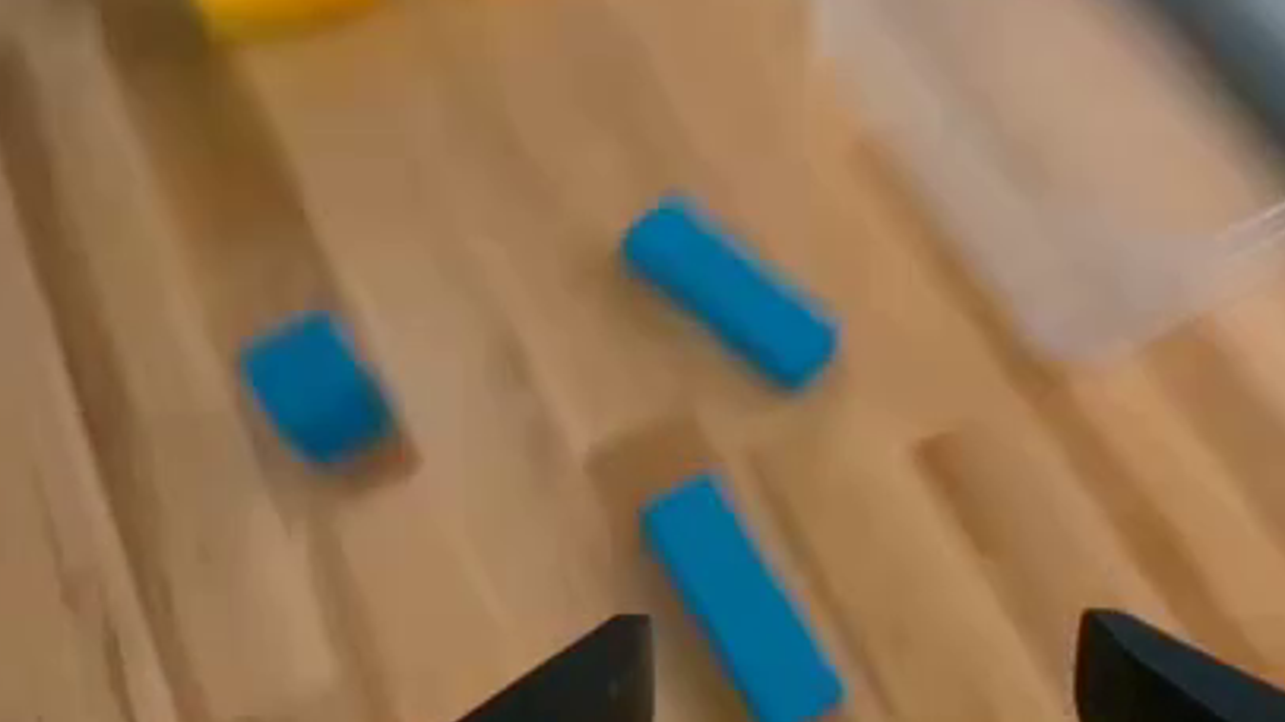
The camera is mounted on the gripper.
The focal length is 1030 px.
Question: To set a sponge in the same half of the image as the blue cube at pixel (321, 391), should the robot put it in the left or right half?
A) left
B) right
Answer: A

Question: Suppose the image were accidentally flipped horizontally. Would the blue bar then show up to the left or right of the blue cube at pixel (321, 391)?
A) right
B) left
Answer: B

Question: Rotate this image 180 degrees: would the blue bar then appear lower than the blue cube at pixel (321, 391)?
A) no
B) yes
Answer: A

Question: With a gradient filter shading the upper part of the frame, which of the blue cube at pixel (321, 391) or the blue bar receives heavier shading?
A) the blue cube
B) the blue bar
Answer: A

